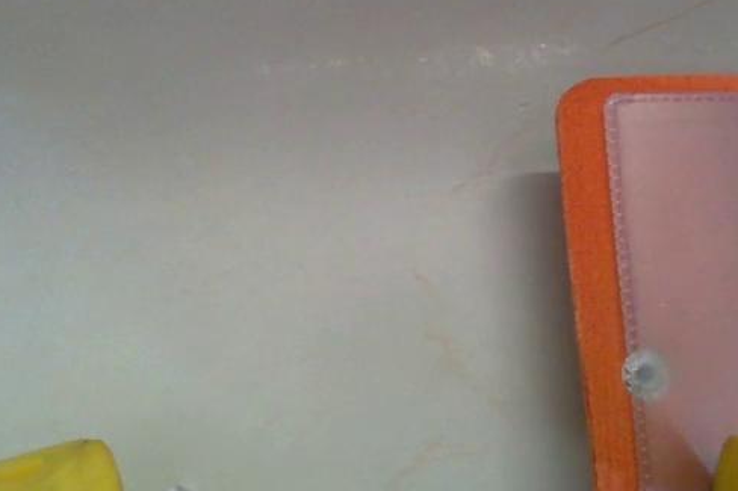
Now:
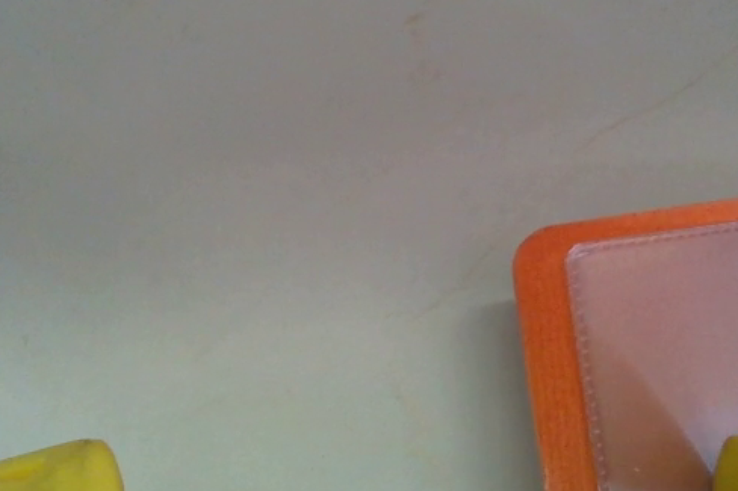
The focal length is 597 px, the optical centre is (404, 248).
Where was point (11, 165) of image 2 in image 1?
[21, 28]
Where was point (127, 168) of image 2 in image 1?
[148, 40]
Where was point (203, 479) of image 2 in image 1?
[203, 357]
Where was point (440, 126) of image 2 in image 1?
[468, 23]
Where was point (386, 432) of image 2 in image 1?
[402, 314]
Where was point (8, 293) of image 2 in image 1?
[4, 156]
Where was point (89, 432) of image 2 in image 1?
[81, 304]
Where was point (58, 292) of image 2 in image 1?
[60, 157]
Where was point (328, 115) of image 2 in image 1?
[359, 5]
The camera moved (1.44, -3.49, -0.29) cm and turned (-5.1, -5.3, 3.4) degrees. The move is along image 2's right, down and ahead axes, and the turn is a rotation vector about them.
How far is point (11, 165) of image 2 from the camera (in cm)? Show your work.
In image 1: (21, 28)
Lens distortion: small
Without the rotation = (21, 28) rotated by (5.1, 5.3, -3.4) degrees = (70, 1)
Shift in y = 1 - 165 = -164 px
Pixels from centre = 1 - 248 = -247 px
Depth = (focal length * move down - pixels from centre * move ahead) / shift = (597 * (-3.49) - (-247) * (-0.29)) / (-164) = (-2083.53 - 71.63) / (-164) = -2155.16 / (-164) = 13.1 cm
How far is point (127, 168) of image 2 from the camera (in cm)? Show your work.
In image 1: (148, 40)
Lens distortion: small
Without the rotation = (148, 40) rotated by (5.1, 5.3, -3.4) degrees = (190, 1)
Shift in y = 1 - 168 = -167 px
Pixels from centre = 1 - 248 = -247 px
Depth = (focal length * move down - pixels from centre * move ahead) / shift = (597 * (-3.49) - (-247) * (-0.29)) / (-167) = (-2083.53 - 71.63) / (-167) = -2155.16 / (-167) = 12.9 cm
